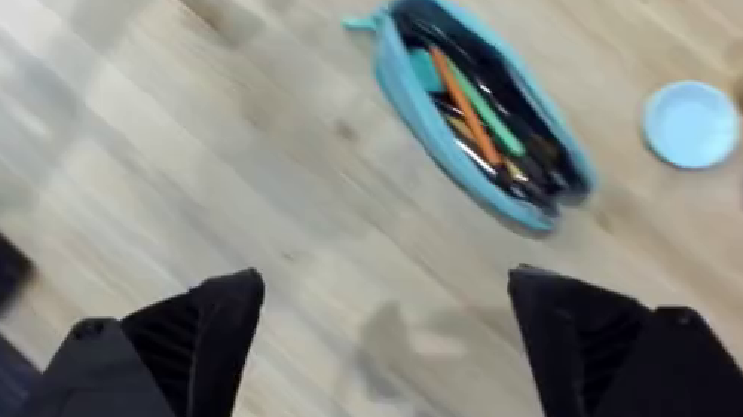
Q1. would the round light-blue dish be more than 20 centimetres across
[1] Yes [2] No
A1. 2

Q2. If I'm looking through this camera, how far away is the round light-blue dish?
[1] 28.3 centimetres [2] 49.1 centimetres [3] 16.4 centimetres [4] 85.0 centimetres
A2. 2

